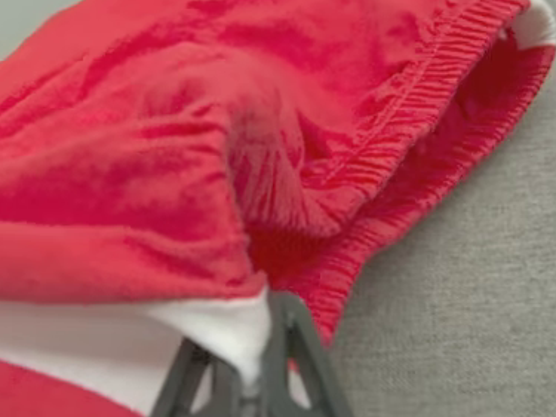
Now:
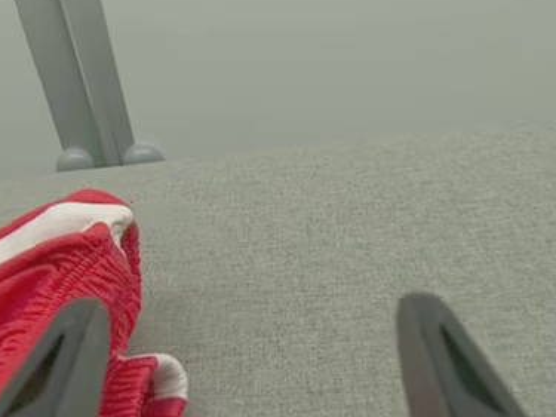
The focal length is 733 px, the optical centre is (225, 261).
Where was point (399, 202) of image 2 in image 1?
out of view
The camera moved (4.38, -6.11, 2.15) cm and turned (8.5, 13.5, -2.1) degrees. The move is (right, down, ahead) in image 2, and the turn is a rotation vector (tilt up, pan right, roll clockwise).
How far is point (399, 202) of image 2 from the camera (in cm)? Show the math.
Match in image 1: out of view, so can't triangulate
Estimated depth ≈ 32.8 cm
